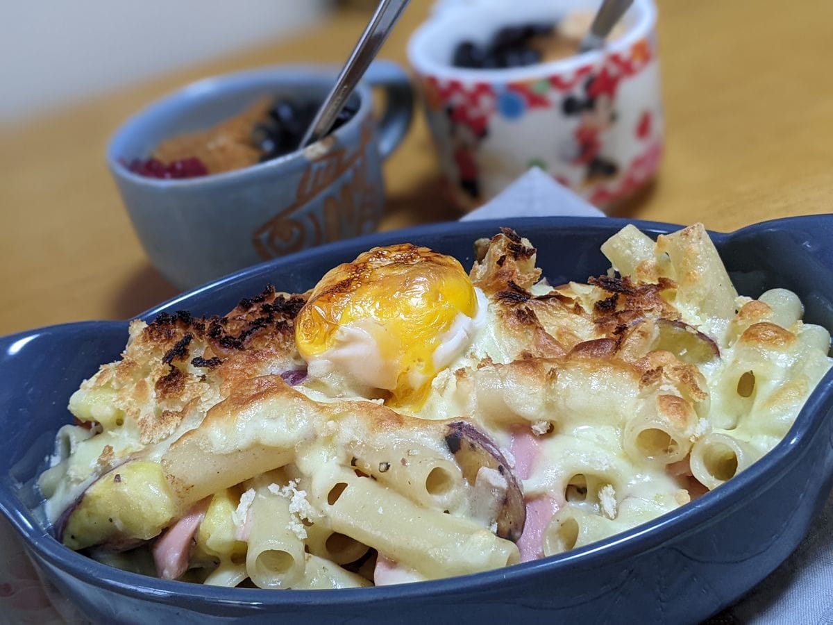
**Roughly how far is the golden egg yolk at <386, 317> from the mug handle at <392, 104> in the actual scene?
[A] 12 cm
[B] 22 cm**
B

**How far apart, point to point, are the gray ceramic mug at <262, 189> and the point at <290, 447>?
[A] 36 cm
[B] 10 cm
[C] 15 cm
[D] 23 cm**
C

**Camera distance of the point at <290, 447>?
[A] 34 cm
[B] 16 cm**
A

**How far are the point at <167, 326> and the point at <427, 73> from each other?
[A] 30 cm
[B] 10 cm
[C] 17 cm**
C

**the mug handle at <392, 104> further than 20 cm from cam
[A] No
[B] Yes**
B

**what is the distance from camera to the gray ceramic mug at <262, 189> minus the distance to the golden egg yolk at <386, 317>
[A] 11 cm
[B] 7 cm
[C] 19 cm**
A

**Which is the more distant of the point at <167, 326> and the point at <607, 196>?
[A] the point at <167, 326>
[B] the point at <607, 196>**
B

